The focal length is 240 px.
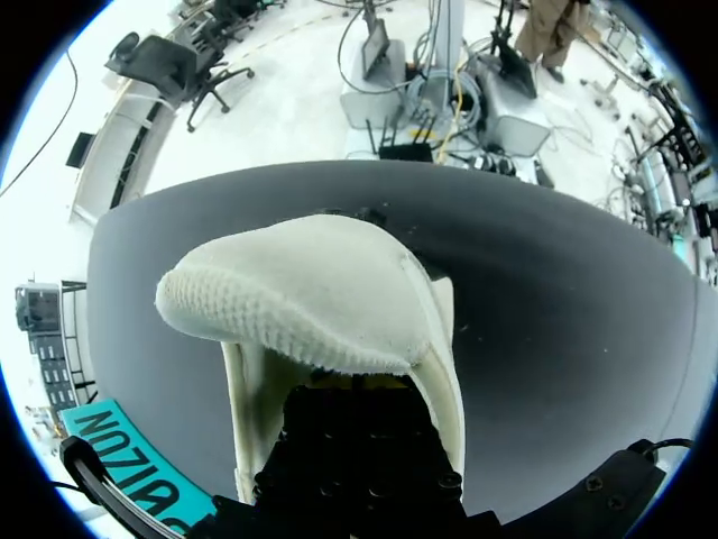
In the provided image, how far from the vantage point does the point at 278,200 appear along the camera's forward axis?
15.9cm

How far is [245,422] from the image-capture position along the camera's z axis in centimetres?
6.6

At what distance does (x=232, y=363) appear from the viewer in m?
0.066

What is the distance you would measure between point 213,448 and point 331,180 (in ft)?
0.902

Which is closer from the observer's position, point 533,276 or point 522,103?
point 533,276

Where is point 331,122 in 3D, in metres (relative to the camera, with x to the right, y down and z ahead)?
(-0.142, -0.765, 1.007)

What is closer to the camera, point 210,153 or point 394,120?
point 394,120

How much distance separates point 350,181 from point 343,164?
0.052ft

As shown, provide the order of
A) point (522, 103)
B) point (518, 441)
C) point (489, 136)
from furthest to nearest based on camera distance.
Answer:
1. point (489, 136)
2. point (522, 103)
3. point (518, 441)

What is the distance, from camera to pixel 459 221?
0.133m

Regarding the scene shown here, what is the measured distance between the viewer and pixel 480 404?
0.395ft

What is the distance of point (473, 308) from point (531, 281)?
4.4cm

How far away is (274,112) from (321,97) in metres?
0.298

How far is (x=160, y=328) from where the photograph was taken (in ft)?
0.592

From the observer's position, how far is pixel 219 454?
157 mm

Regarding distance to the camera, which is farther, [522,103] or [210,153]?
[210,153]

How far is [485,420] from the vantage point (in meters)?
0.118

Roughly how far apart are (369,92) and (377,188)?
71.0cm

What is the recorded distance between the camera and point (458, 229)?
0.133 m

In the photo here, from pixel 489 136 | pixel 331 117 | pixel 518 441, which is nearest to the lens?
pixel 518 441

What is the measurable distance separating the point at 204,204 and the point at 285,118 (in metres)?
1.243

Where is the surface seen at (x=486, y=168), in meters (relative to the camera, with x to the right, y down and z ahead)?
(0.446, -0.376, 0.691)

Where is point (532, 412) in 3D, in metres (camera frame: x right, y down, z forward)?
(0.120, 0.095, 0.111)
